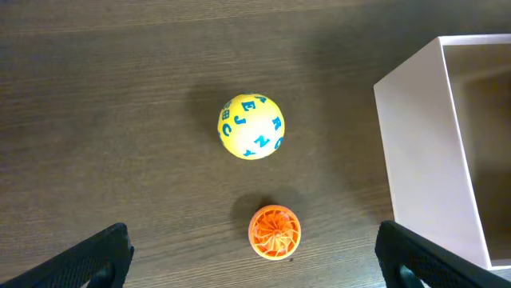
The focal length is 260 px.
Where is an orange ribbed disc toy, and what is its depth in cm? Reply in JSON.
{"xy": [274, 227], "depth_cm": 25.1}
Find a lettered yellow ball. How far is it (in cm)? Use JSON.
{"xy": [251, 120], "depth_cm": 23.2}
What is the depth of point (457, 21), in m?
0.349
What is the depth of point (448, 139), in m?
0.211
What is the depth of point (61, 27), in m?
0.300
